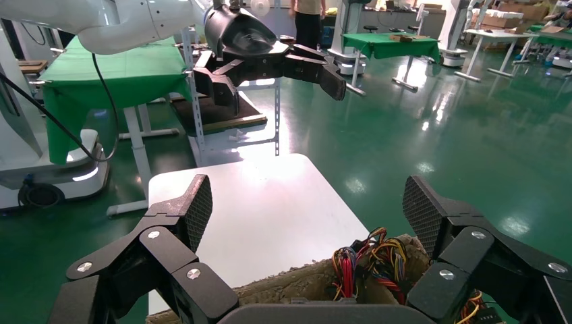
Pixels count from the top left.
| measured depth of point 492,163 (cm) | 230 |
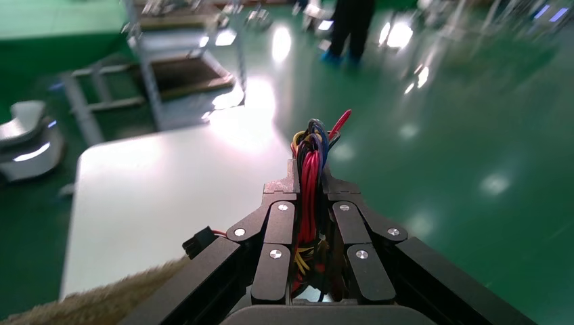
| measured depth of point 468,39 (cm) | 372 |
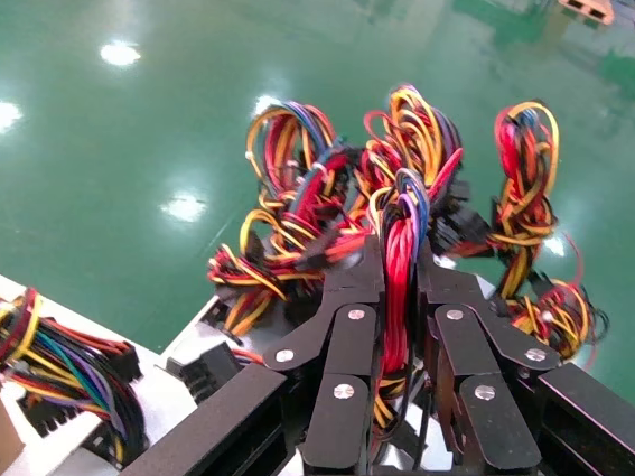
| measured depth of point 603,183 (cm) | 217 |
